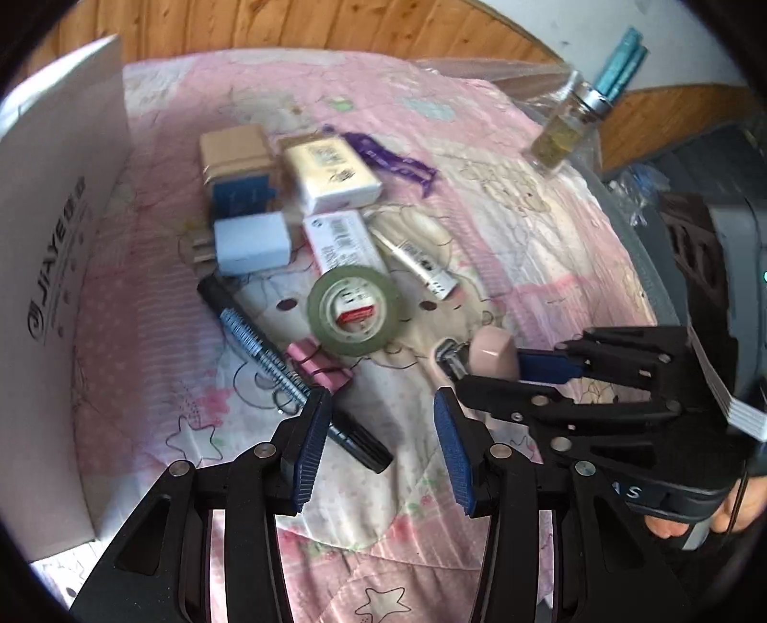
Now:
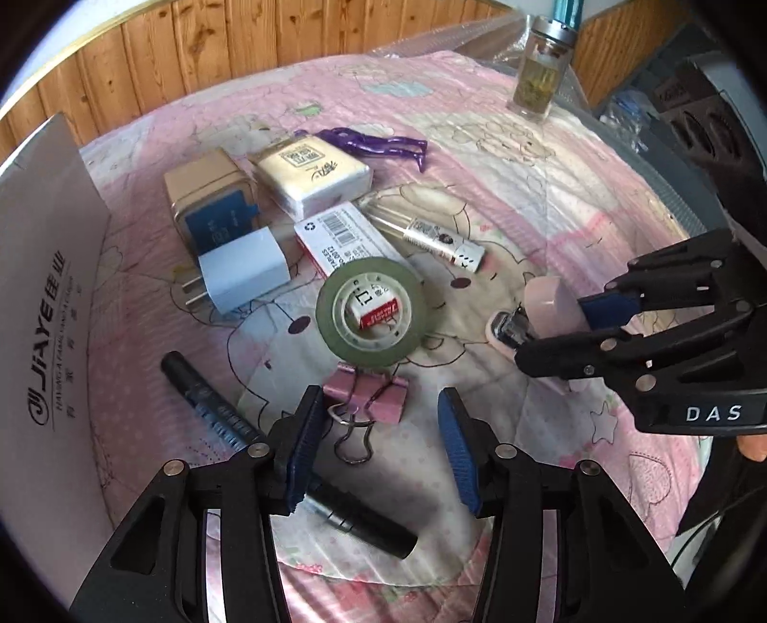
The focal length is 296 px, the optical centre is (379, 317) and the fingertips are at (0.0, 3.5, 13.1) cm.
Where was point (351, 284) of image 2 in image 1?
[341, 283]
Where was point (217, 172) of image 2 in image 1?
[251, 150]
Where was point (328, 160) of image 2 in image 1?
[347, 167]
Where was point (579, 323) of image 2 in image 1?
[514, 373]
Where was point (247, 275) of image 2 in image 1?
[254, 251]
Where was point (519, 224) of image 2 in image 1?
[494, 267]
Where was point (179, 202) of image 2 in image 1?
[212, 168]
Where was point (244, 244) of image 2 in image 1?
[257, 222]
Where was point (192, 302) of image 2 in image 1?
[199, 260]
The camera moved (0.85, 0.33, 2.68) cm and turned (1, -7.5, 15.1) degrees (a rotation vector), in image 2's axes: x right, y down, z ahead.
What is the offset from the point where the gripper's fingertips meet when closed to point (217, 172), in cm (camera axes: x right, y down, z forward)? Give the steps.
Same point in image 1: (251, 150)
Lens distortion: large, but it has little effect on this depth
Without the rotation = (251, 150) rotated by (-1, 7.5, -15.1) degrees = (260, 197)
Shift in x = 260 − 217 = 43 px
Pixels from centre = 260 − 379 = -119 px
Depth = (focal length × move right − pixels from centre × move ahead) / shift = (296 × 0.85 − (-119) × 2.68) / 43 = (251.6 − (-318.92)) / 43 = 570.52 / 43 = 13.3 cm
Right of the camera ≈ -9.1 cm
Down from the camera ≈ -8.1 cm
Offset = (right, down, depth) − fingertips = (-9.1, -8.1, 13.3) − (0.0, 3.5, 13.1) = (-9.1, -11.6, 0.2) cm
Between the fingers? no
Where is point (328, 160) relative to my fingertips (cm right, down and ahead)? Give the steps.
Same point in image 1: (347, 167)
Lens distortion: too large to triangulate
Depth by eye ≈ 16.8 cm
Right of the camera ≈ -3.3 cm
Down from the camera ≈ -10.0 cm
Offset = (right, down, depth) − fingertips = (-3.3, -10.0, 16.8) − (0.0, 3.5, 13.1) = (-3.3, -13.5, 3.7) cm
Between the fingers? no
